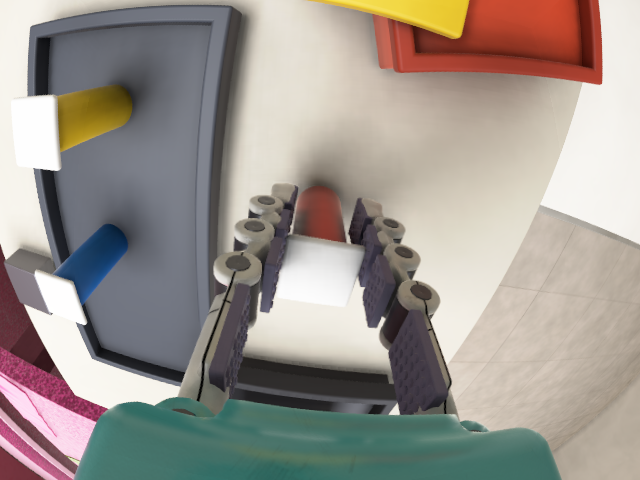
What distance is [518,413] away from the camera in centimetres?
180.5

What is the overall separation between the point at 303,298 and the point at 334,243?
32 mm

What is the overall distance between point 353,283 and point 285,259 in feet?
0.106

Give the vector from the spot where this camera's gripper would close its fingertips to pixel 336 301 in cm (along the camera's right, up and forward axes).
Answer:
(0.5, -3.5, -0.7)

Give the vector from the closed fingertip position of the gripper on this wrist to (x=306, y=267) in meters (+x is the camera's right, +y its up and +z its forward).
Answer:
(-0.008, -0.018, -0.017)

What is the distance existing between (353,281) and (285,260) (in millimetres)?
32

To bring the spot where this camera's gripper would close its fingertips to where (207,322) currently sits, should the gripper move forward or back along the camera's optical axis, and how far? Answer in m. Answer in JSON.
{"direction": "back", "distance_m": 0.070}

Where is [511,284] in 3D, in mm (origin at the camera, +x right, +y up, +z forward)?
(810, -188, 1145)

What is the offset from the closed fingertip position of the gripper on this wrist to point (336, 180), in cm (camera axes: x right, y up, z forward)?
(0.8, 3.0, 3.8)

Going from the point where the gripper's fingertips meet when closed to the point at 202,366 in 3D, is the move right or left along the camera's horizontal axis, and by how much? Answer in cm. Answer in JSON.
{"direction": "left", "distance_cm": 2.8}

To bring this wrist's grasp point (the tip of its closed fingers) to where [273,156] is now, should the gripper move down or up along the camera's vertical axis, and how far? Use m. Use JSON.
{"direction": "up", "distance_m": 0.044}

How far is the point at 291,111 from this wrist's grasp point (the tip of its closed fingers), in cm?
7.1

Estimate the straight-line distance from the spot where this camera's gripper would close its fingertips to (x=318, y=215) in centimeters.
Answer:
0.8

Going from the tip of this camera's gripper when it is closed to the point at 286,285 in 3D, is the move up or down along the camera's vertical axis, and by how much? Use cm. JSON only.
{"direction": "down", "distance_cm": 2.6}

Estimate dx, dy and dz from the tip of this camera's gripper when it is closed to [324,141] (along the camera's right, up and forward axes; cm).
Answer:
(0.0, 5.1, 2.6)

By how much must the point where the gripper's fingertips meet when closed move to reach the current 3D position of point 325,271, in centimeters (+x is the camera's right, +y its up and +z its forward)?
(0.0, -2.0, -1.6)

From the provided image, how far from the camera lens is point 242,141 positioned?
17.5cm

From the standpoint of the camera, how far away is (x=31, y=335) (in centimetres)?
55.5

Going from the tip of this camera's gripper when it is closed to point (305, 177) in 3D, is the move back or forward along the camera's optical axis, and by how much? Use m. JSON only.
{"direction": "forward", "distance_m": 0.037}

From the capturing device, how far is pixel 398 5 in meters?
0.086
